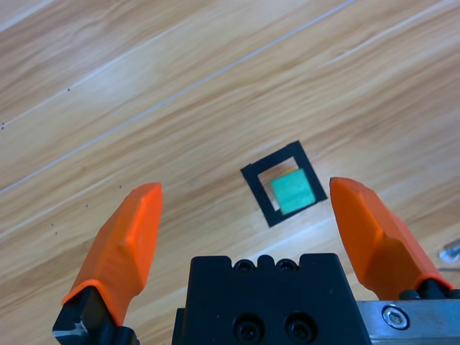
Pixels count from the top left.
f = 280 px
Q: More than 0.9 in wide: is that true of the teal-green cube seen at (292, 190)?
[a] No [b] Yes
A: [b]
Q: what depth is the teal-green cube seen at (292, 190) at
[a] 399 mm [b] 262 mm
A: [a]
